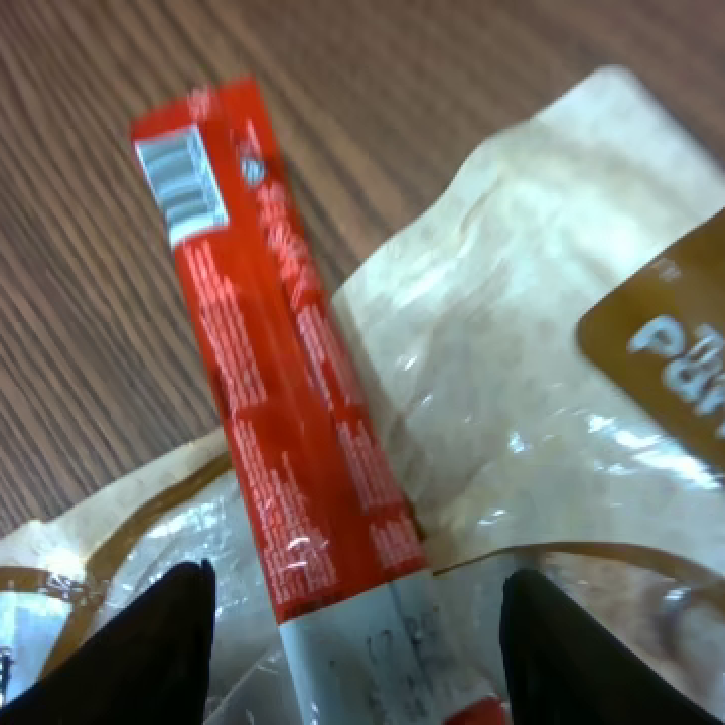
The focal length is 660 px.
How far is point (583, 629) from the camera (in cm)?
7.2
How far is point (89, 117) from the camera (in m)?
0.164
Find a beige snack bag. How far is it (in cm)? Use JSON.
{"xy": [675, 433], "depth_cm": 11.8}
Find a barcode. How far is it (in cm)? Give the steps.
Location: (178, 174)
Opposite edges: (156, 195), (213, 174)
Span in pixels = √((213 - 156)² + (195 - 174)²) = 61 px
Real span ≈ 1.4 cm
Distance = focal length × real span / span in pixels = 660 × 1.4 / 61 = 15.1 cm
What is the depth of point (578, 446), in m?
0.119
